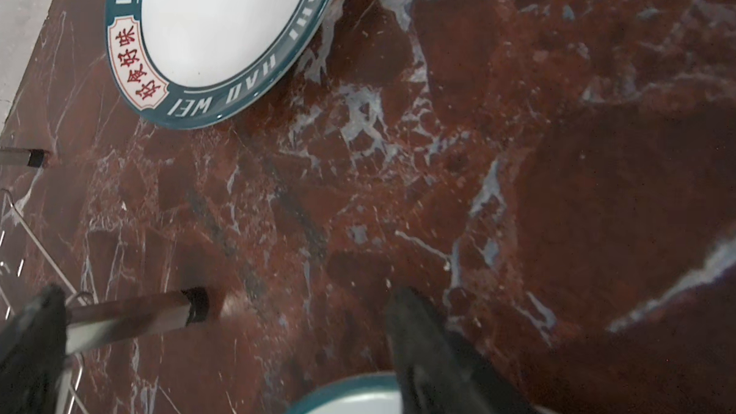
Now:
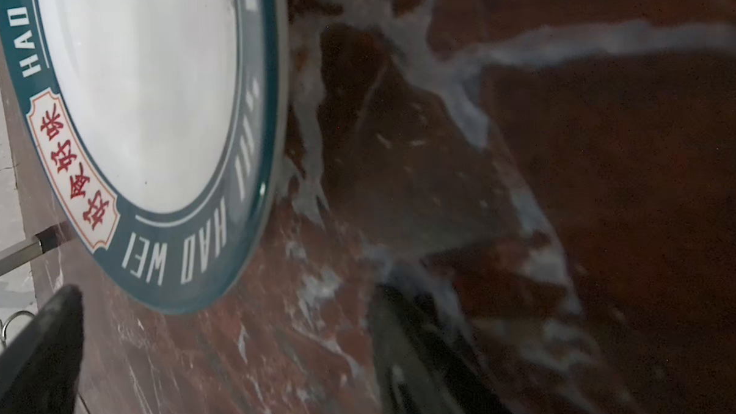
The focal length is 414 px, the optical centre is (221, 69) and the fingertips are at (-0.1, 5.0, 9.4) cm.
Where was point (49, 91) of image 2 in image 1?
[131, 17]
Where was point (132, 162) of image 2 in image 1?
[189, 62]
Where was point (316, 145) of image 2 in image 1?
[328, 41]
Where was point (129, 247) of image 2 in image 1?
[175, 105]
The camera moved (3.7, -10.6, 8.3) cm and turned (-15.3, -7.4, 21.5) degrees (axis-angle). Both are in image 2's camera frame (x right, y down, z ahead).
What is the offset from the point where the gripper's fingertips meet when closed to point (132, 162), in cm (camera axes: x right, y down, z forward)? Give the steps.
Match in image 1: (189, 62)
Lens distortion: small
Without the rotation = (189, 62) rotated by (15.3, 7.4, -21.5) degrees = (220, -46)
Shift in y = -46 - 162 = -208 px
Pixels from centre = -46 - 69 = -115 px
Depth = (focal length * move down - pixels from centre * move ahead) / shift = (414 * (-10.6) - (-115) * 8.3) / (-208) = (-4388.4 - (-954.5)) / (-208) = -3433.9 / (-208) = 16.5 cm
Right of the camera: about -3.6 cm
Down from the camera: about 3.5 cm
From the fingertips = (right, down, depth) - fingertips = (-3.6, 3.5, 16.5) - (-0.1, 5.0, 9.4) = (-3.5, -1.5, 7.1) cm
Between the fingers? no
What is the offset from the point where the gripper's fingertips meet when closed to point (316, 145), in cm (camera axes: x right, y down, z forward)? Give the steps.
Match in image 1: (328, 41)
Lens distortion: small
Without the rotation = (328, 41) rotated by (15.3, 7.4, -21.5) degrees = (354, -130)
Shift in y = -130 - 145 = -275 px
Pixels from centre = -130 - 69 = -199 px
Depth = (focal length * move down - pixels from centre * move ahead) / shift = (414 * (-10.6) - (-199) * 8.3) / (-275) = (-4388.4 - (-1651.7)) / (-275) = -2736.7 / (-275) = 10.0 cm
Right of the camera = (x - centre x) * depth / focal length = (316 - 221) * 10.0 / 414 = 2.3 cm
Down from the camera = (y - centre y) * depth / focal length = (145 - 69) * 10.0 / 414 = 1.8 cm
From the fingertips = (right, down, depth) - fingertips = (2.3, 1.8, 10.0) - (-0.1, 5.0, 9.4) = (2.4, -3.2, 0.6) cm
Between the fingers? no
